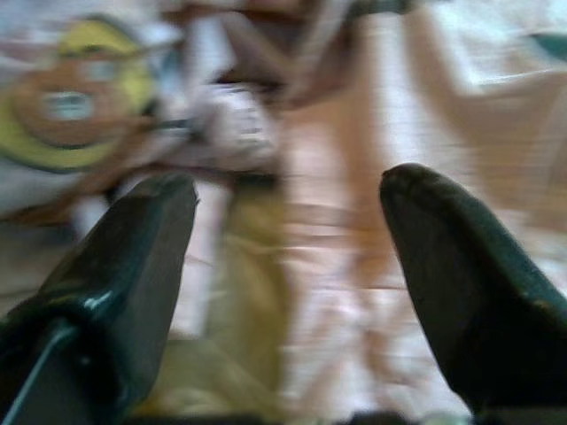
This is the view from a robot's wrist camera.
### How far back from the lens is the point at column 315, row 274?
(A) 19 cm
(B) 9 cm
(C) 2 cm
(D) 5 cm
A

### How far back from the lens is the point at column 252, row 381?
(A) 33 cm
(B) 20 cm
B

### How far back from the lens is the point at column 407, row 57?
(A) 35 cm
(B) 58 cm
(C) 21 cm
C

